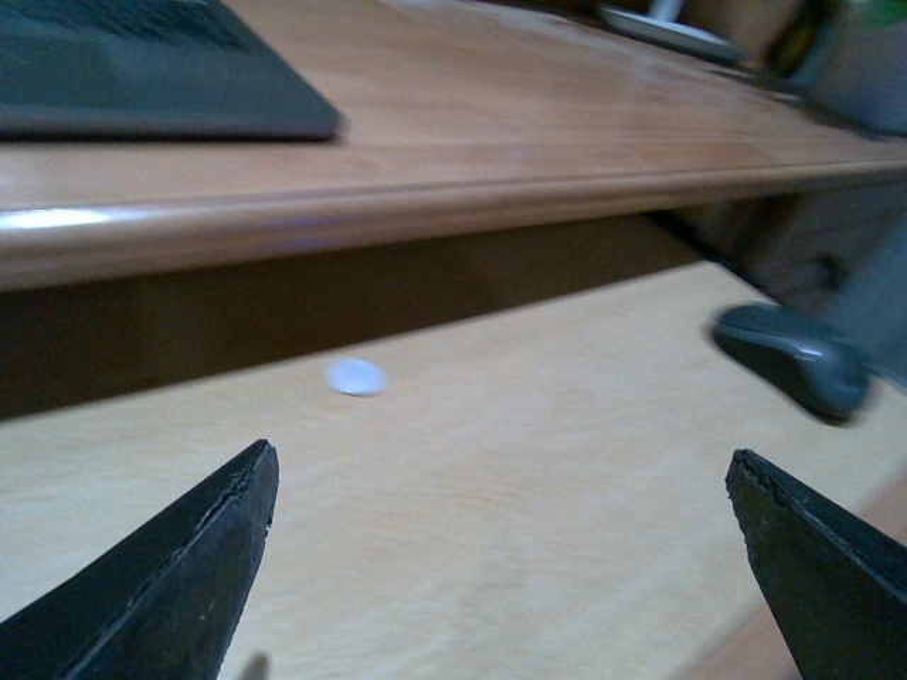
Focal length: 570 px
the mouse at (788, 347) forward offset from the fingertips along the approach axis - 220 millimetres
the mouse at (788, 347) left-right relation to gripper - right
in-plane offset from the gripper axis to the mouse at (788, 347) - right by 197 millimetres; down by 102 millimetres
